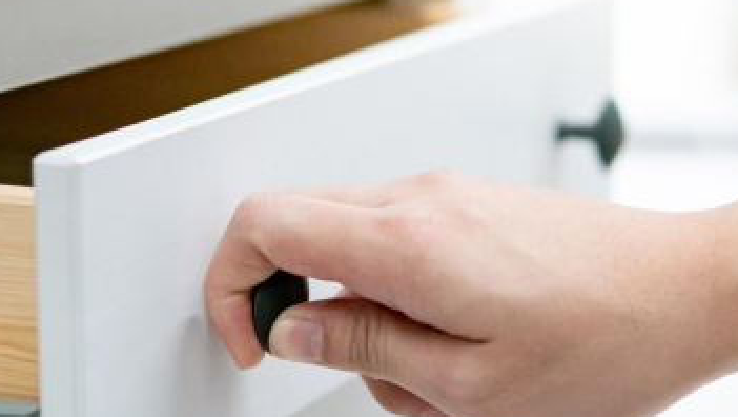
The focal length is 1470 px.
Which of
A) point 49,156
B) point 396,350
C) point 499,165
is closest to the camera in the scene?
point 49,156

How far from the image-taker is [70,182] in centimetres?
34

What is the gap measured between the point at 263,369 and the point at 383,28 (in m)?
0.30

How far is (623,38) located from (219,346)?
68.1 inches

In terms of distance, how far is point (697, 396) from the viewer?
2.02m

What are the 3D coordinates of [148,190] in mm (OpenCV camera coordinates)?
(-56, -5, 375)

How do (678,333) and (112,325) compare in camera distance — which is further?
(678,333)

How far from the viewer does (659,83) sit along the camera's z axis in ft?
6.89

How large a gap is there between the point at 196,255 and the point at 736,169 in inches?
69.7

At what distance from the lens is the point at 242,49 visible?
693mm

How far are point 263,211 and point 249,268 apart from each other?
2 cm

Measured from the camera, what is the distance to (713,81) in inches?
83.2

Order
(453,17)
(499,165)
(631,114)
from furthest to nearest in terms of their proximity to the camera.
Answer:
(631,114), (453,17), (499,165)

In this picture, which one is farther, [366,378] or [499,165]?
[499,165]

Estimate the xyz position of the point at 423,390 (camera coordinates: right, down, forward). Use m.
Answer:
(0.02, 0.05, 0.44)

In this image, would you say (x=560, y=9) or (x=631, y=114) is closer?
(x=560, y=9)

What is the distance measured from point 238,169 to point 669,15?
176 centimetres

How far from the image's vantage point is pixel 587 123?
0.69 meters

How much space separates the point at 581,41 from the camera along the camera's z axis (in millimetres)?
671

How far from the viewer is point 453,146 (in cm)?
55

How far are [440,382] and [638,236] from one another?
0.25 feet

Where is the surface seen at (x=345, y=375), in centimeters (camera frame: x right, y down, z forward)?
(-1, 6, 52)

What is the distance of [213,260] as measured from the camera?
0.41m
